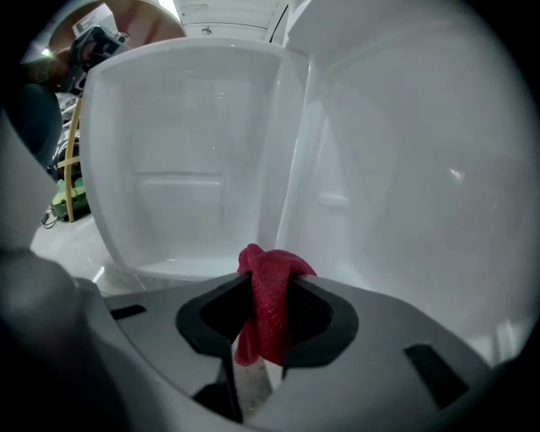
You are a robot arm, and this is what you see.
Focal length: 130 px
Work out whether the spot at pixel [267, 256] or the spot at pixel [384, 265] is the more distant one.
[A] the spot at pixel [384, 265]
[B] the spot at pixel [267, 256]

A

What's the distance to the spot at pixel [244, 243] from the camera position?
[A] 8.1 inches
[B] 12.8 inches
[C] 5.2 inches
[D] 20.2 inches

A

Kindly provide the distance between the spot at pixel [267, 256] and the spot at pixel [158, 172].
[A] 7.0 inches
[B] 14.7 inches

A

